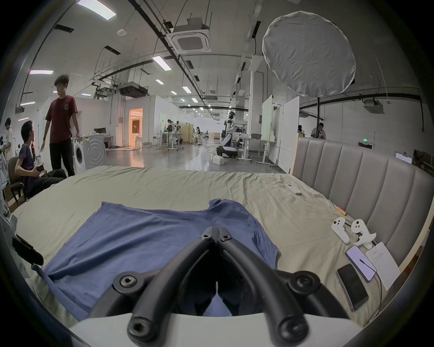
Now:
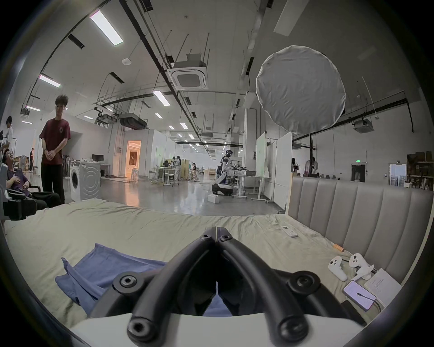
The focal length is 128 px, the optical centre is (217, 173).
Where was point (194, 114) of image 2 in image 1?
[197, 78]
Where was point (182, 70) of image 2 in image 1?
[182, 33]
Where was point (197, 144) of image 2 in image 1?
[201, 108]
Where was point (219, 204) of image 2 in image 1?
[223, 165]
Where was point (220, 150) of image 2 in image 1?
[225, 114]
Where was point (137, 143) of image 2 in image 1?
[139, 111]
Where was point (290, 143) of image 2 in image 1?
[298, 110]
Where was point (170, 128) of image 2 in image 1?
[172, 93]
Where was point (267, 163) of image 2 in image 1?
[273, 127]
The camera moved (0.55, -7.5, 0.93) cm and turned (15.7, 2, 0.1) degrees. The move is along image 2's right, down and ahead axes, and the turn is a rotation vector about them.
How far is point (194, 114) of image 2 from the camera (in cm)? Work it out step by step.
Match in image 1: (197, 78)
Lens distortion: too large to triangulate
Depth by eye ≈ 780.4 cm
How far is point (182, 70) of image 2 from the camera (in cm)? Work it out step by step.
Match in image 1: (182, 33)
Lens distortion: too large to triangulate
Depth by eye ≈ 245.0 cm
